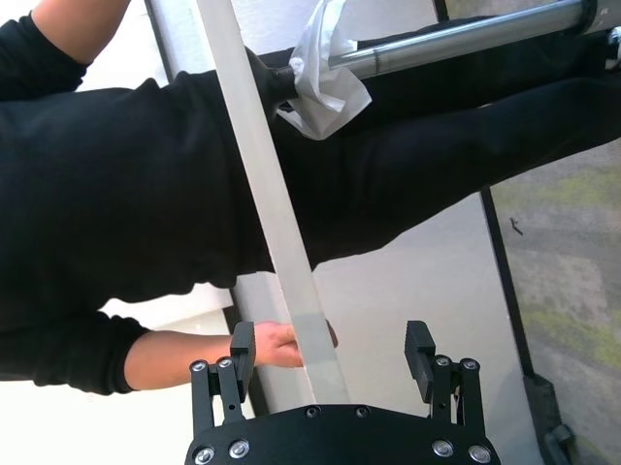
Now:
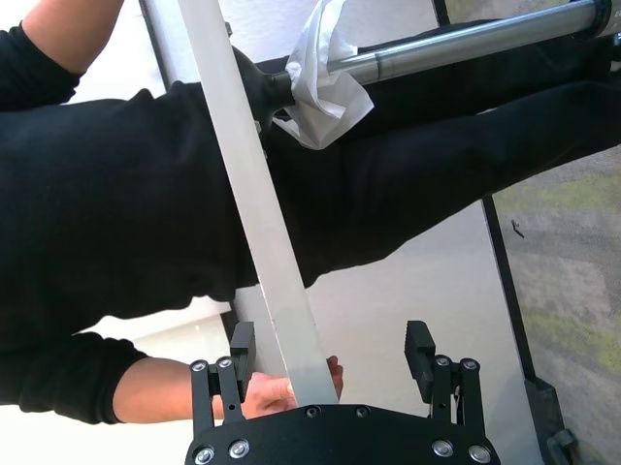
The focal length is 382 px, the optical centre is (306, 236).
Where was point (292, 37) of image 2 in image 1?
[294, 36]
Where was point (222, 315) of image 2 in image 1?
[223, 309]
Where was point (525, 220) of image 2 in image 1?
[524, 217]
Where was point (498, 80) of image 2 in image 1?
[495, 78]
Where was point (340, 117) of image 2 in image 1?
[340, 110]
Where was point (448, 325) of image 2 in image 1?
[447, 322]
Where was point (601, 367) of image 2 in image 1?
[597, 362]
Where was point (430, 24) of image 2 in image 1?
[428, 22]
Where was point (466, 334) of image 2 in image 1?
[465, 330]
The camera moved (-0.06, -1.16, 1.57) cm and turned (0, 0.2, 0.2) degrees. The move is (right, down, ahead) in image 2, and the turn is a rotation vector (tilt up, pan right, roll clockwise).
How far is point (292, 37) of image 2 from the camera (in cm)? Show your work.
Same point in image 1: (294, 36)
Lens distortion: small
Without the rotation = (294, 36) rotated by (0, -0.2, -0.2) degrees = (292, 36)
Shift in y = 36 - 37 = -1 px, too small to triangulate
Estimated depth ≈ 126.4 cm
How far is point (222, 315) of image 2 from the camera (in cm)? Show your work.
Same point in image 1: (223, 309)
Lens distortion: small
Without the rotation = (223, 309) rotated by (0, -0.2, -0.2) degrees = (222, 309)
Shift in y = 309 - 315 = -6 px, too small to triangulate
Estimated depth ≈ 129.1 cm
